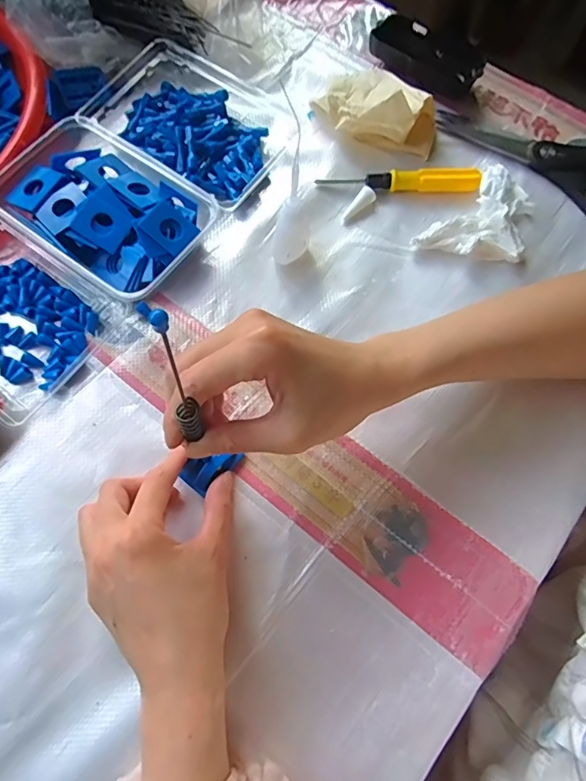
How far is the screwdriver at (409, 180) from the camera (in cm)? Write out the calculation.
Edges: (315, 183), (481, 180)
True size across the line of sight ~ 14.6 cm
Size in the image = sqrt((481 - 315)**2 + (183 - 180)**2) = 166 px
Focal length ~ 480 px
Depth = focal length * true size / size in the image = 480 * 14.6 / 166 = 42.2 cm
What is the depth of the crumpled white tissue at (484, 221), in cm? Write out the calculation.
Edges: (416, 249), (502, 164)
True size across the line of sight ~ 10.1 cm
Size in the image = sqrt((502 - 416)**2 + (249 - 164)**2) = 121 px
Depth = focal length * true size / size in the image = 480 * 10.1 / 121 = 40.1 cm
